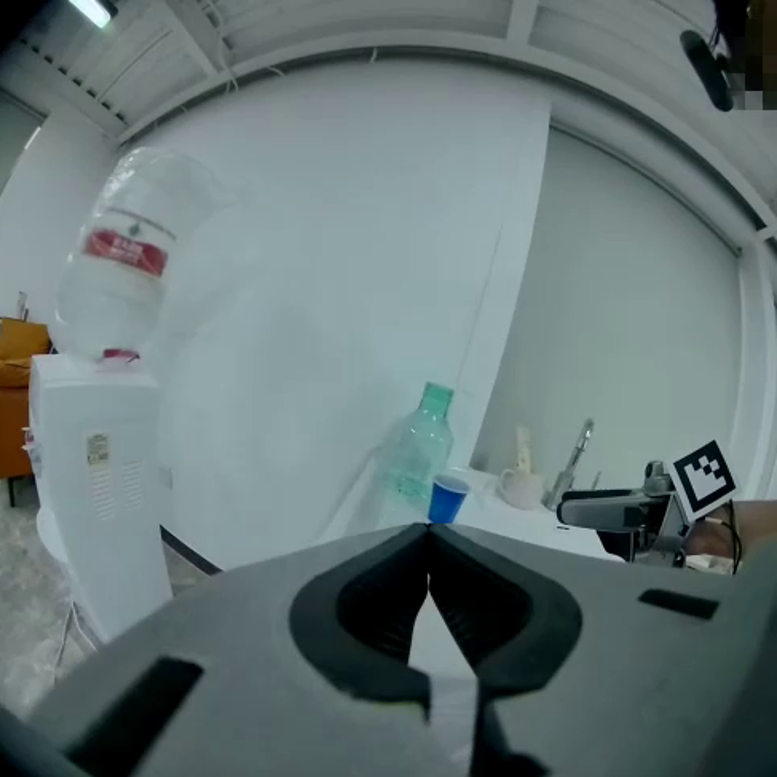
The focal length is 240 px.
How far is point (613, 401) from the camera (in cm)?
78.4
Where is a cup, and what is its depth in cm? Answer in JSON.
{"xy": [522, 489], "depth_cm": 54.7}
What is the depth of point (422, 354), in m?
0.63
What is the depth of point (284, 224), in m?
0.63
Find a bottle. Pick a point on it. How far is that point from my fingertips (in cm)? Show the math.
Where the fingertips would meet: at (441, 517), depth ≈ 11.0 cm
Bottle: at (415, 458), depth ≈ 48.2 cm
Forward = object depth − fingertip depth = 48.2 − 11.0 = 37.2 cm
Right of the fingertips ≈ -2.7 cm
Down from the fingertips ≈ 5.2 cm
Total distance = √(forward² + right² + down²) = √(37.2² + (-2.7)² + 5.2²) = 37.7 cm
